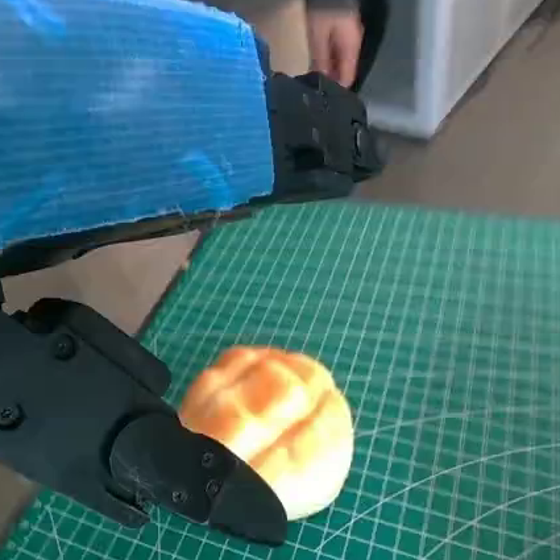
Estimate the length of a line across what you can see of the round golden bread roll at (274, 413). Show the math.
Real span ≈ 7.3 cm
Endpoints: (216, 362), (346, 478)
Span in the image = √((346 - 216)² + (478 - 362)²) = 174 px
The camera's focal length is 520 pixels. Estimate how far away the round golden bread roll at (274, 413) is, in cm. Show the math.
Distance from the camera = focal length · real span / span in the image = 520 · 7.3 / 174 = 21.8 cm
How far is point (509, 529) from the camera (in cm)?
20.4
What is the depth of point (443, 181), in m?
1.56
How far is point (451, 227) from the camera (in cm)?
33.6
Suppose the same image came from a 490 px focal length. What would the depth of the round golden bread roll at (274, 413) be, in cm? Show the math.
Distance from the camera = focal length · real span / span in the image = 490 · 7.3 / 174 = 20.6 cm
